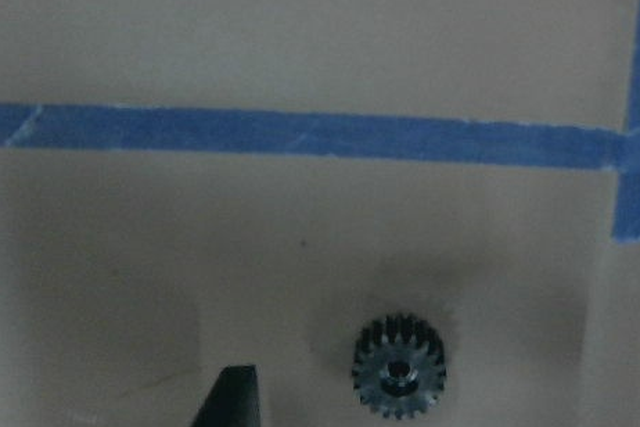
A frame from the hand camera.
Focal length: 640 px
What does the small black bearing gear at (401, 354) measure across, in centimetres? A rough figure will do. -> approx. 2 centimetres
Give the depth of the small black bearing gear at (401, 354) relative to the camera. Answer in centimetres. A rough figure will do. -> approx. 15 centimetres
